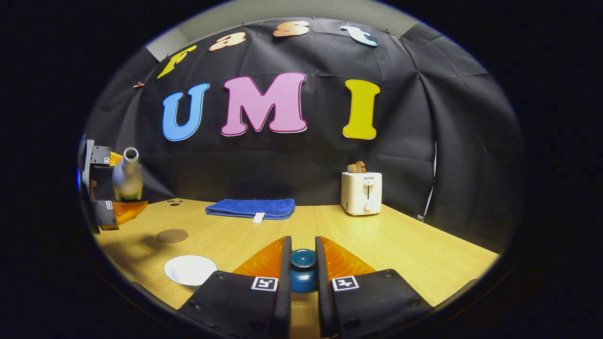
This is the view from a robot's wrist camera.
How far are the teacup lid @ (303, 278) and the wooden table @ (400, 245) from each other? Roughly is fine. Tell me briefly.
Straight line: 309 millimeters.
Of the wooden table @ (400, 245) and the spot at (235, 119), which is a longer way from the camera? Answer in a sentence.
My answer is the spot at (235, 119).
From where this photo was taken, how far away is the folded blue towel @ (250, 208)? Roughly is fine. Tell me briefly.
Roughly 598 millimeters from the viewpoint.
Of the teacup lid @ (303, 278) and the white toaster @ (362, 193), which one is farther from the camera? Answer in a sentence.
The more distant is the white toaster.
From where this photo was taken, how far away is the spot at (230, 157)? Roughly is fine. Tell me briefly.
Estimated at 651 millimeters.
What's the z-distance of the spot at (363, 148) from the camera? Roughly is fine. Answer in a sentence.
The depth is 654 millimeters.
